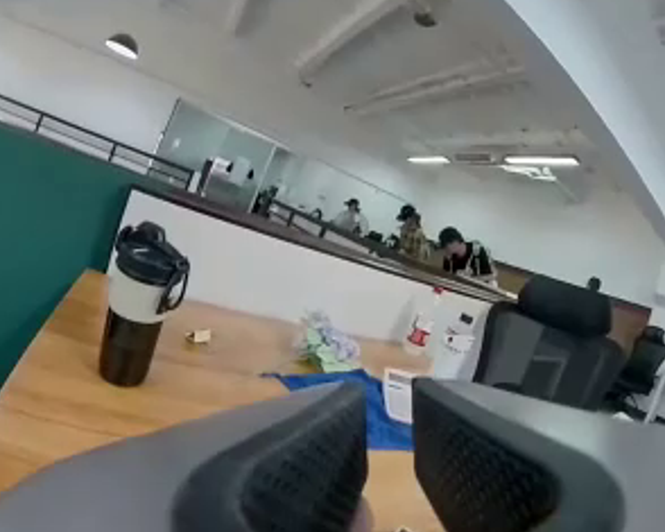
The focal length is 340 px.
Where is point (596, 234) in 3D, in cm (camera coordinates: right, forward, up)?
(364.6, 388.2, 34.5)

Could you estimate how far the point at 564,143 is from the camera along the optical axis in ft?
11.997

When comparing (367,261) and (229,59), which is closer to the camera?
(367,261)

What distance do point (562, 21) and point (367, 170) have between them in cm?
443.9

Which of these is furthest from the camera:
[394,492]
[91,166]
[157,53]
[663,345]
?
[157,53]

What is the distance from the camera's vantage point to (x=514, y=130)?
4.250 meters

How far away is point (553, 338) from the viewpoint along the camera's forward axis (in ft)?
3.637

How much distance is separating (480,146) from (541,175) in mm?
1098

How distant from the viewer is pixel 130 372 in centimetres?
43.8

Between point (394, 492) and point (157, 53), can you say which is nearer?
point (394, 492)

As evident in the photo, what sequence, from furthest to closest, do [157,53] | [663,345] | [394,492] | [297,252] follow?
[157,53]
[663,345]
[297,252]
[394,492]

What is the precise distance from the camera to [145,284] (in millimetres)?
403

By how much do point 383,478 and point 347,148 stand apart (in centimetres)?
561.4

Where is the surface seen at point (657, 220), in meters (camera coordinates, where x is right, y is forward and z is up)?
(2.964, 2.282, 0.320)

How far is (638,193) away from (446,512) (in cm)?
310.0

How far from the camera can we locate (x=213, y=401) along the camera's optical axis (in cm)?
49.8

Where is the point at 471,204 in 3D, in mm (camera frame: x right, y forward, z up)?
(2304, 5256, 989)

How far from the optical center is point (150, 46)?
167.80 inches

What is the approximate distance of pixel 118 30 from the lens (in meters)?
4.001

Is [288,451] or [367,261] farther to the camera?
[367,261]

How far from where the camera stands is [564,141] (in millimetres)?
3636

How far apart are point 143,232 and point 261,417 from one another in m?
0.400

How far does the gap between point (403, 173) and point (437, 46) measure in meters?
2.454
